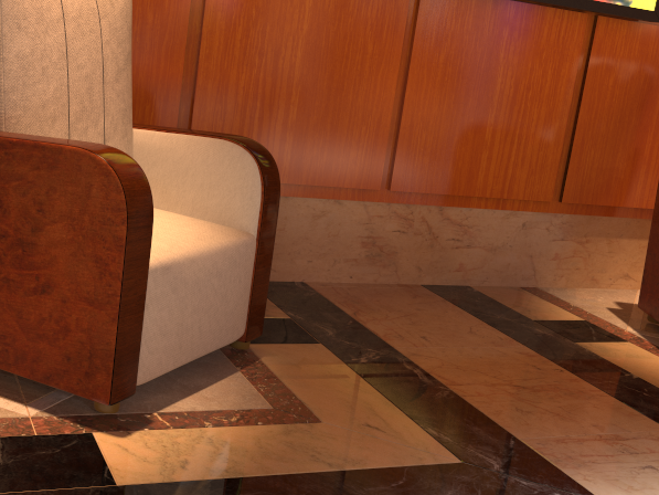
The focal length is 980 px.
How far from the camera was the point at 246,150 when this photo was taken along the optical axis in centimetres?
264

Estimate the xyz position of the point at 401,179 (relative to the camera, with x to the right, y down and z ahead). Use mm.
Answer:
(268, -254, 3659)

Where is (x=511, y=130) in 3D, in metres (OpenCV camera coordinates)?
(0.71, -0.45, 3.81)

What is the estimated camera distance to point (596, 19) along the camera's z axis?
389 cm

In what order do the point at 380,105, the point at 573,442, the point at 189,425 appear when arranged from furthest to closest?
the point at 380,105
the point at 573,442
the point at 189,425

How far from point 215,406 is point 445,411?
0.61 meters

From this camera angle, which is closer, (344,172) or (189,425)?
(189,425)

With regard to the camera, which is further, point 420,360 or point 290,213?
point 290,213

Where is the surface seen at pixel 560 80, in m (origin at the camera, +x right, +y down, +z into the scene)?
(0.90, -0.66, 3.85)

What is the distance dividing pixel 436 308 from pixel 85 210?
5.66 ft

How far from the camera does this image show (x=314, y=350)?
288cm

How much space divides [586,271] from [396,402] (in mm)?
1899

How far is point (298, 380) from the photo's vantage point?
8.59ft

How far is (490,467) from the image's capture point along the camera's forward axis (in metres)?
2.25

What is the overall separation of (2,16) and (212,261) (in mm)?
765

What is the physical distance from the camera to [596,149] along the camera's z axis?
4007mm

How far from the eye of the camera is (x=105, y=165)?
6.80ft

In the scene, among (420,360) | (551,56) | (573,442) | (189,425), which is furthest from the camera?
(551,56)

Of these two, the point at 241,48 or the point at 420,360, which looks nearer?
the point at 420,360

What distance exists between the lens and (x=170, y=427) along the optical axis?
2210 millimetres

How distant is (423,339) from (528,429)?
0.68 meters

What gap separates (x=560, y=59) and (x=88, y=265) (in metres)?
2.34

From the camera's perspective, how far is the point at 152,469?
200 cm
